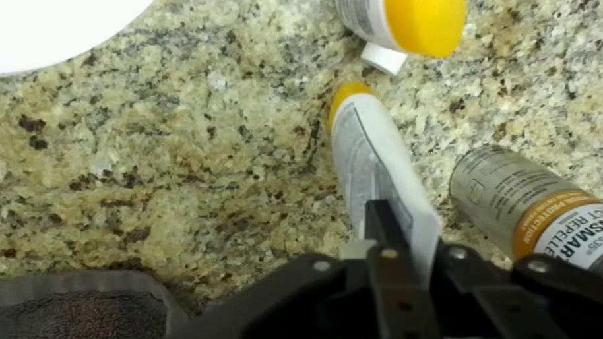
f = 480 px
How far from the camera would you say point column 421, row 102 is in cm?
~29.1 cm
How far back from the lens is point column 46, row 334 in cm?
~30.1 cm
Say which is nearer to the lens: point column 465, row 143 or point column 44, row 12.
point column 44, row 12
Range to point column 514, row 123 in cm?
~30.5 cm
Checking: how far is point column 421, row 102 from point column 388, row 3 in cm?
~11.6 cm
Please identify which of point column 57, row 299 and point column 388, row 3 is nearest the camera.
point column 388, row 3
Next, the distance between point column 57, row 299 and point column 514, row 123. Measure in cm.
~30.3 cm
